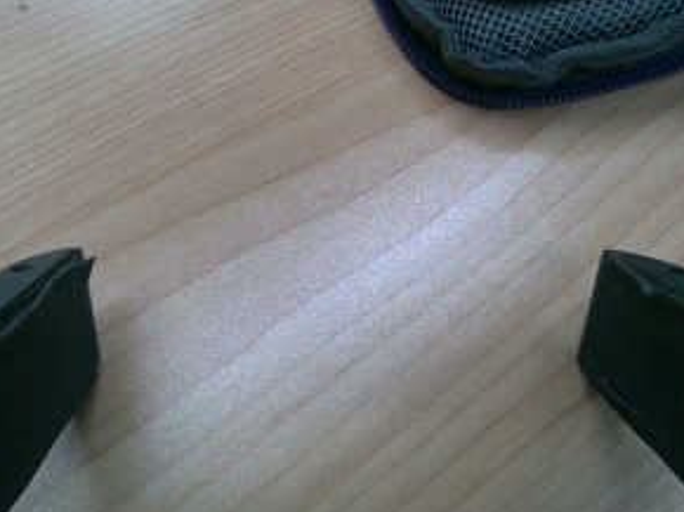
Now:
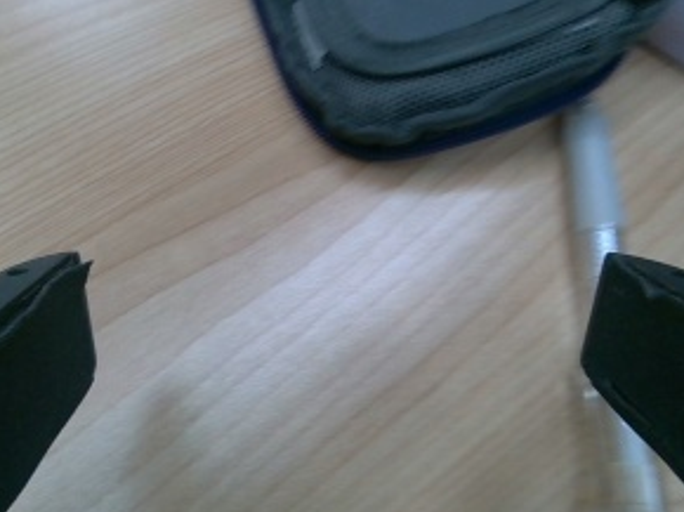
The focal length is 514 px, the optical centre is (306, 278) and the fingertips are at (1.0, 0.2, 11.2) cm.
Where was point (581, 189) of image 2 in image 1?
out of view
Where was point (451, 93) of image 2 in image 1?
[615, 19]
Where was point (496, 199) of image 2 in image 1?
[654, 160]
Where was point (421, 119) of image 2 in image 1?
[572, 52]
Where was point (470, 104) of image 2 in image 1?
[638, 35]
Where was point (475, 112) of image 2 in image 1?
[644, 44]
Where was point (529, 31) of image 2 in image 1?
out of view
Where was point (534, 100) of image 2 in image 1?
out of view
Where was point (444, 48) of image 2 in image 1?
out of view
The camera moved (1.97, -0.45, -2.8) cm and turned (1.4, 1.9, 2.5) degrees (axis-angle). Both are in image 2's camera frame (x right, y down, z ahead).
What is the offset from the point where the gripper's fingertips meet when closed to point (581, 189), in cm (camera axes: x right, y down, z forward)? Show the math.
Match in image 1: out of view, so can't triangulate
Depth ≈ 14.2 cm
Right of the camera = (x - centre x) * depth / focal length = (581 - 306) * 14.2 / 514 = 7.6 cm
Down from the camera = (y - centre y) * depth / focal length = (189 - 278) * 14.2 / 514 = -2.5 cm
Offset = (right, down, depth) - fingertips = (7.6, -2.5, 14.2) - (1.0, 0.2, 11.2) = (6.6, -2.7, 3.0) cm
Between the fingers? no
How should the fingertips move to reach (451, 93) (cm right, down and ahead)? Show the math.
Match in image 1: (615, 19)
Lens distortion: small
Without the rotation = (615, 19) rotated by (-1.4, -1.9, -2.5) degrees = (578, 27)
Disparity in x = 578 - 451 = 127 px
Pixels from centre = 578 - 306 = 272 px
Depth = (focal length * move right - pixels from centre * move ahead) / disparity = (514 * 1.97 - 272 * (-2.8)) / 127 = (1012.58 - (-761.6)) / 127 = 1774.18 / 127 = 14.0 cm
Right of the camera = (x - centre x) * depth / focal length = (451 - 306) * 14.0 / 514 = 3.9 cm
Down from the camera = (y - centre y) * depth / focal length = (93 - 278) * 14.0 / 514 = -5.0 cm
Offset = (right, down, depth) - fingertips = (3.9, -5.0, 14.0) - (1.0, 0.2, 11.2) = (2.9, -5.2, 2.8) cm
Between the fingers? no
